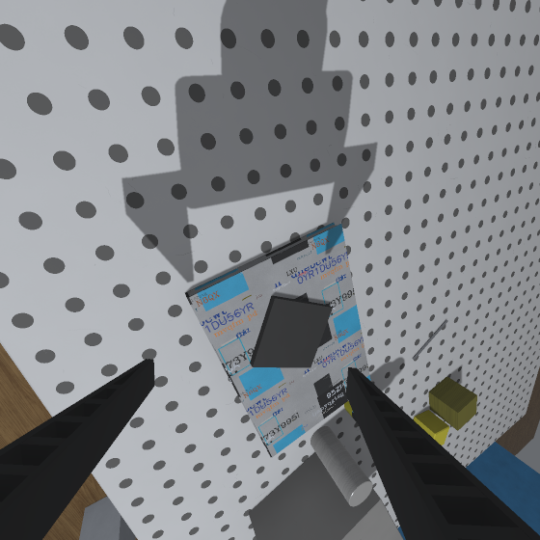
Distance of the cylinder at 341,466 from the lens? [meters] around 0.291 m
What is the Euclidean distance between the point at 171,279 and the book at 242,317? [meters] around 0.068 m
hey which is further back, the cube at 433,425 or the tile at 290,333 the cube
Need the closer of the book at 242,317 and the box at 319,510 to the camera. the book
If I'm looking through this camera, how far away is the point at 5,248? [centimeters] around 15.5 cm
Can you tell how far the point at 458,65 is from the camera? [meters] around 0.264 m
